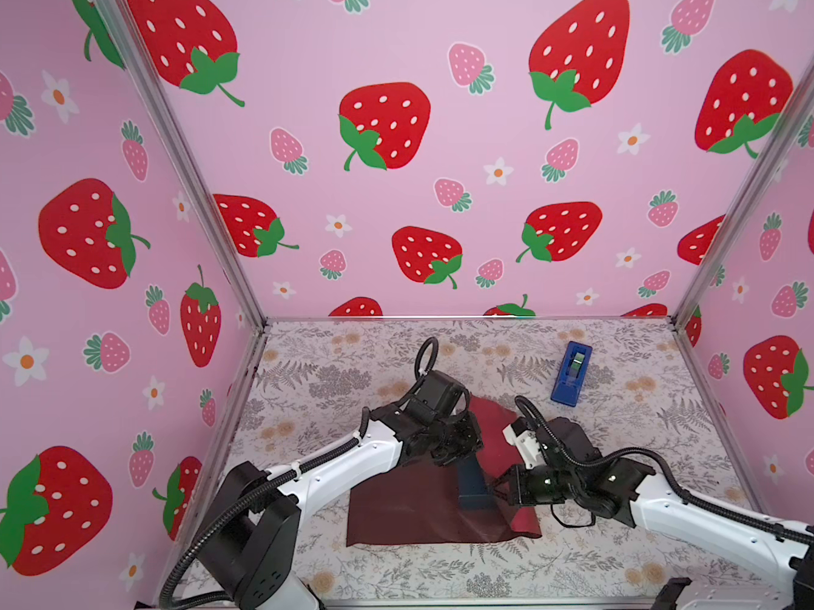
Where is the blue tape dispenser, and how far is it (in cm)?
(568, 383), 102.0 cm
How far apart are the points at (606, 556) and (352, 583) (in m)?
0.48
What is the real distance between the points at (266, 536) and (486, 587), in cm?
50.4
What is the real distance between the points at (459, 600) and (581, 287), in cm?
82.8
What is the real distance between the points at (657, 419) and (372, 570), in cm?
71.2
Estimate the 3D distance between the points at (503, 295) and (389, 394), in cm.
41.9
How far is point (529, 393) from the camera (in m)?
1.09
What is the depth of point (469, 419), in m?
0.77
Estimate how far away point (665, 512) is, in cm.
54.0
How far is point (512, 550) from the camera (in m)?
0.85
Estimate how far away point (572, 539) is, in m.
0.86
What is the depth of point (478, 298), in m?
1.22
